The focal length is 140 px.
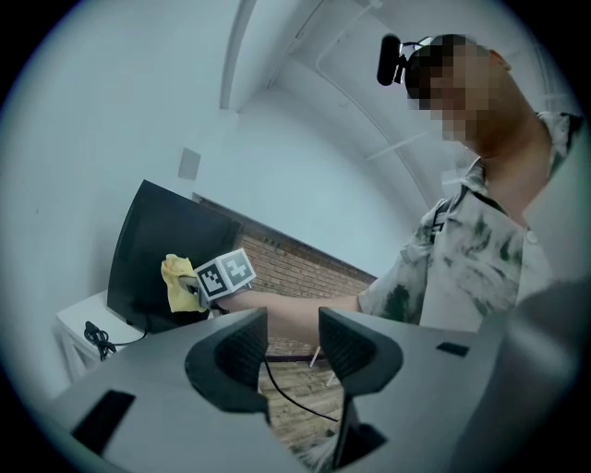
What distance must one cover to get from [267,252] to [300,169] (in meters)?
0.97

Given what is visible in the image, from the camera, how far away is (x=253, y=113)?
123.2cm

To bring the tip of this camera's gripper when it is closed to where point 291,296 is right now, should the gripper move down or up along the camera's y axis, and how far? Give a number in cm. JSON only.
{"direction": "down", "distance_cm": 64.0}

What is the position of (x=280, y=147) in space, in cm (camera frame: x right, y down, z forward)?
(-16.3, -94.3, 136.5)

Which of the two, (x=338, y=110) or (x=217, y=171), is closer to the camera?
(x=217, y=171)

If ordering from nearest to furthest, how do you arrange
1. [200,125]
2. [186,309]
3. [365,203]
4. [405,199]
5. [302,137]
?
[186,309], [200,125], [302,137], [365,203], [405,199]

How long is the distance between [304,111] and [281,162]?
98.6 cm

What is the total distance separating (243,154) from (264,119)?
1.848 ft

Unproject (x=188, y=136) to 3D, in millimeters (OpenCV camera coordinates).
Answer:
(-754, -694, 719)

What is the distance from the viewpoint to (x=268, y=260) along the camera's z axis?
1381 millimetres

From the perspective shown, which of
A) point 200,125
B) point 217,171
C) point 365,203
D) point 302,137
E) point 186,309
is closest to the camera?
point 186,309

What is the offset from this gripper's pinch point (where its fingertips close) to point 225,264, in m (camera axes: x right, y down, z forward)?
(-0.124, -0.002, 0.106)

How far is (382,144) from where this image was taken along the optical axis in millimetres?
1762

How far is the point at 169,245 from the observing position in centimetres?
34.5

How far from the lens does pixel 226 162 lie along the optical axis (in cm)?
111.4

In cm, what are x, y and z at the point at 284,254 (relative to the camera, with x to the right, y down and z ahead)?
(-11.0, 22.0, 146.3)

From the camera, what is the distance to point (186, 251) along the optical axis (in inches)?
14.37

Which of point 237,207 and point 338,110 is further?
point 338,110

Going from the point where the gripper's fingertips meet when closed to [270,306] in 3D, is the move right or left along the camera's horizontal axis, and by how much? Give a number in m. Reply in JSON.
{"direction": "left", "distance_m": 0.052}

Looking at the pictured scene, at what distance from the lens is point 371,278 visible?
82.21 inches

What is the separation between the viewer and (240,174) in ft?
3.84

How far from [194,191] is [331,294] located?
188.2 centimetres

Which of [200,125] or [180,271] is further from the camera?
[200,125]

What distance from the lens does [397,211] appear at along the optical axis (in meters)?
2.52

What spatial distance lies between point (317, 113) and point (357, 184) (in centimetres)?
122.5

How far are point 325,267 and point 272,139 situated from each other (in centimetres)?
160.3

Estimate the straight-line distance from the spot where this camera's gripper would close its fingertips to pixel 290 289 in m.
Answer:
1.47
